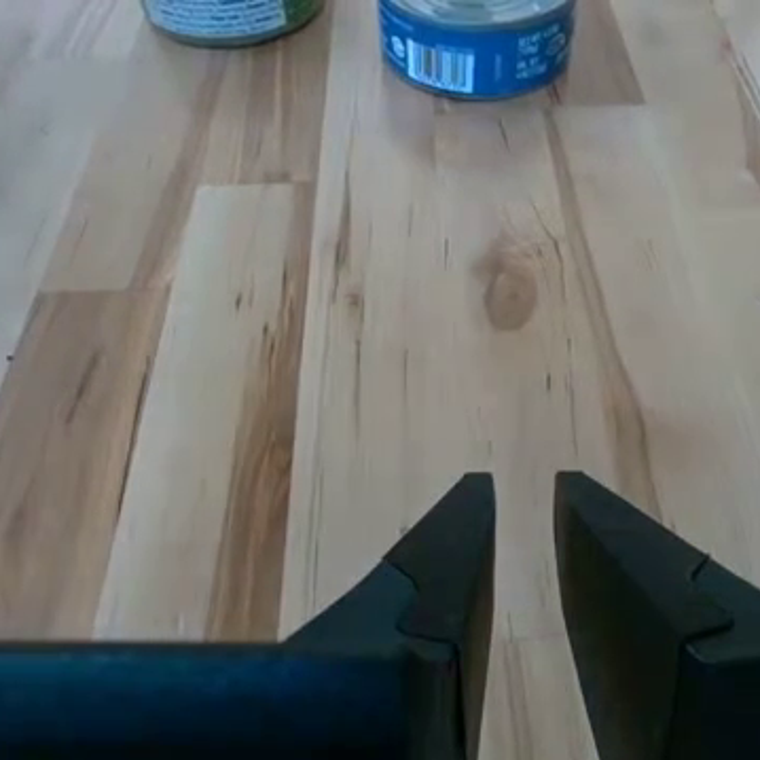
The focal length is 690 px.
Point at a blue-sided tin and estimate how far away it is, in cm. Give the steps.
Position in the image: (475, 49)
Endpoints: (384, 49), (570, 49)
Size in the image = 570 − 384 = 186 px
Physical size ≈ 7.7 cm
Depth = focal length × physical size / size in the image = 690 × 7.7 / 186 = 28.6 cm
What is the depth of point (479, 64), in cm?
26.7
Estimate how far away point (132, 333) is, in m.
0.211
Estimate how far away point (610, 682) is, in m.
0.078
